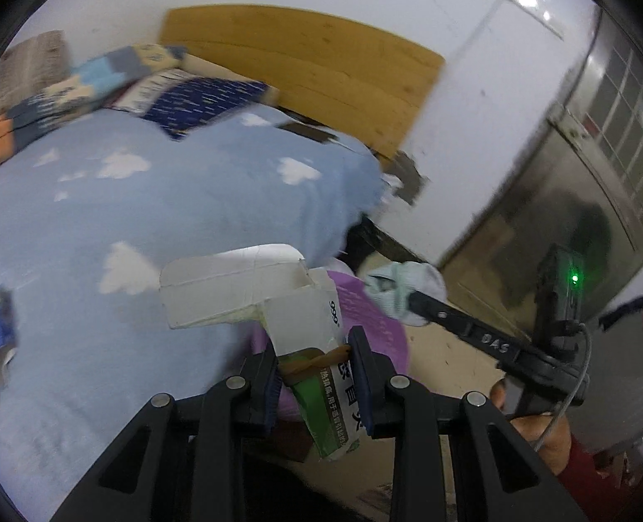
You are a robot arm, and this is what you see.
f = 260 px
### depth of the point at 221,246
0.332 m

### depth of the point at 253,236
0.367 m

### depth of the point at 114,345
0.194 m

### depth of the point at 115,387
0.170 m

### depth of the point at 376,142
0.711 m

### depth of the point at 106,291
0.222 m

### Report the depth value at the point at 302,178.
0.483 m

